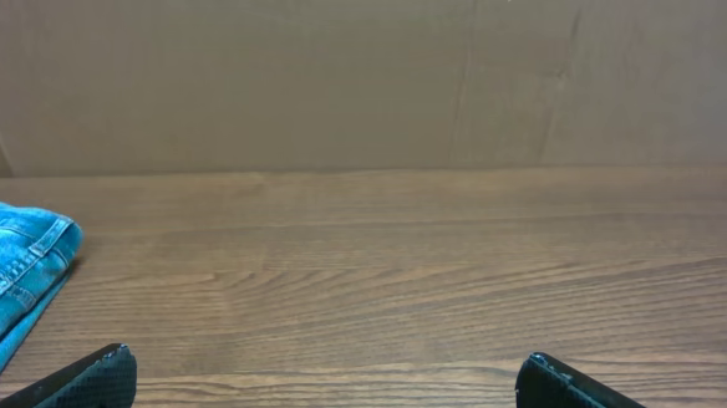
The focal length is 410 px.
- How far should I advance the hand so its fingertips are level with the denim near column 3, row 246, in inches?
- About 8.9 inches
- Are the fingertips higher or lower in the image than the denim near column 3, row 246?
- Lower
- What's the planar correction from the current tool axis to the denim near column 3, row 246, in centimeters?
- Left by 27.8 centimeters, then down by 9.4 centimeters
